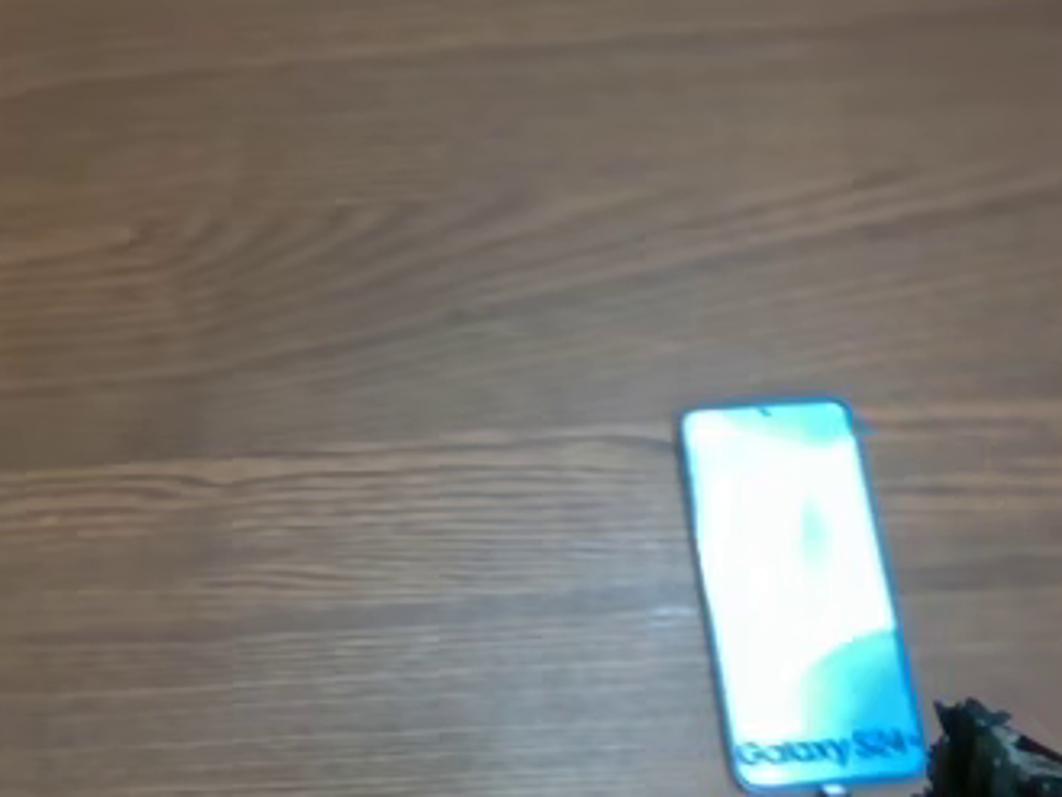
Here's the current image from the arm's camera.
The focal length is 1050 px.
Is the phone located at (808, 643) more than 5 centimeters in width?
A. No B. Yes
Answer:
B
